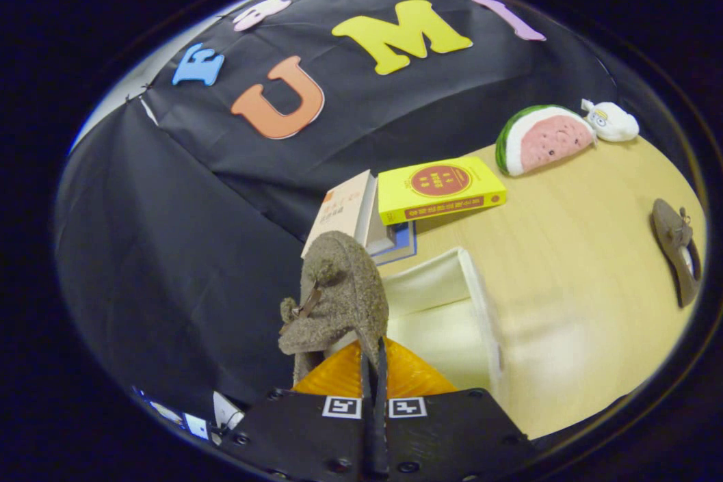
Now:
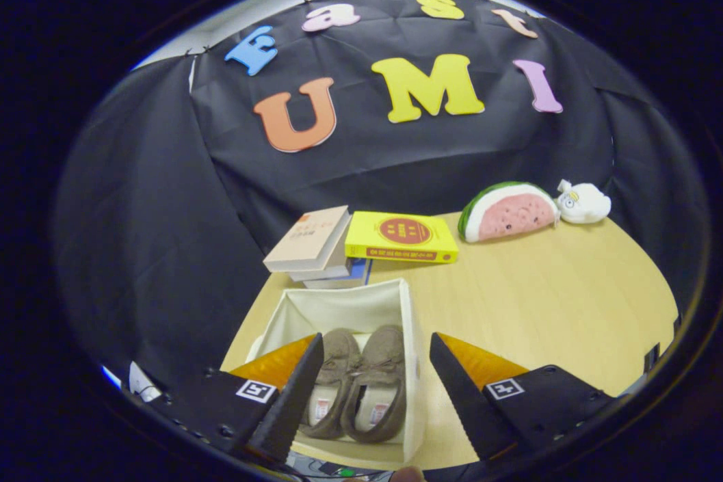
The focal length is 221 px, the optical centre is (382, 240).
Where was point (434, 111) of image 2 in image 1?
[421, 53]
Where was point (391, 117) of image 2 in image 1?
[379, 71]
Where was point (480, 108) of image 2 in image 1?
[468, 42]
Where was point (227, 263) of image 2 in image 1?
[271, 263]
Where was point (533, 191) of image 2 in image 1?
[562, 112]
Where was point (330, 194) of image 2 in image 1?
[348, 163]
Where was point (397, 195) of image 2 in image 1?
[419, 145]
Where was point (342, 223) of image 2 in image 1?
[369, 189]
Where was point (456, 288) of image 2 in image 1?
[518, 234]
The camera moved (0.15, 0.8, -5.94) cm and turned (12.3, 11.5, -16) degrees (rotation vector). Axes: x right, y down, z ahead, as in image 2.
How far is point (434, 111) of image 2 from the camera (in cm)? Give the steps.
In image 1: (421, 53)
Lens distortion: too large to triangulate
Depth ≈ 61.7 cm
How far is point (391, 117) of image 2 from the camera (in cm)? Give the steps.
In image 1: (379, 71)
Lens distortion: too large to triangulate
Depth ≈ 64.5 cm
